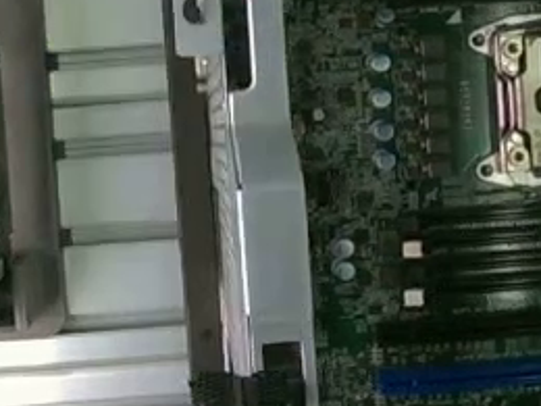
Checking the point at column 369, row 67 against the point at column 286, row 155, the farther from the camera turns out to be the point at column 369, row 67.
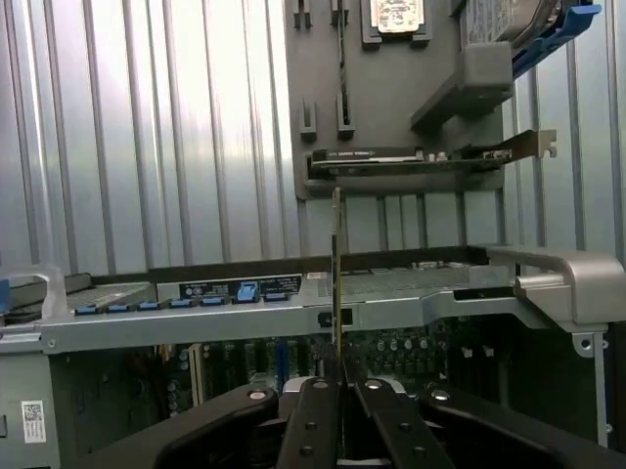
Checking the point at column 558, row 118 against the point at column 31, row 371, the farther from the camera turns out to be the point at column 558, row 118.
